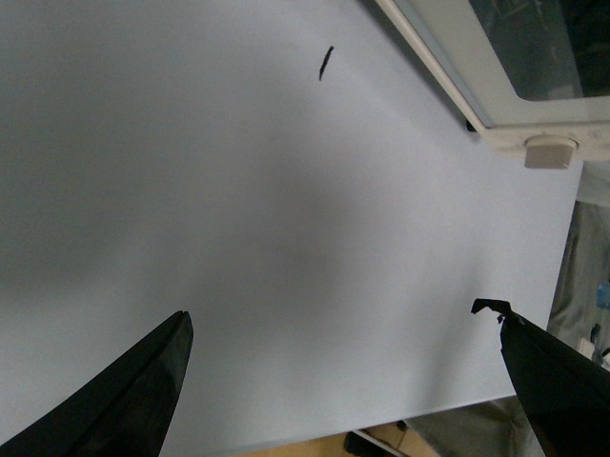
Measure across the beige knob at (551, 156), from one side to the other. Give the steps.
Real span: about 2.4 cm
Edge pixels: (551, 136), (551, 168)
Span in the image = 168 - 136 = 32 px
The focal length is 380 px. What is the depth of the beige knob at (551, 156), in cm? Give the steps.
Depth = focal length * real span / span in the image = 380 * 2.4 / 32 = 28.5 cm
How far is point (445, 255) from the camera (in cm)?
34.7
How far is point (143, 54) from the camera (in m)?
0.144
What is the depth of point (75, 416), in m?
0.064
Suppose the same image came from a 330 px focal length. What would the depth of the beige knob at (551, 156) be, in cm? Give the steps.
Depth = focal length * real span / span in the image = 330 * 2.4 / 32 = 24.8 cm
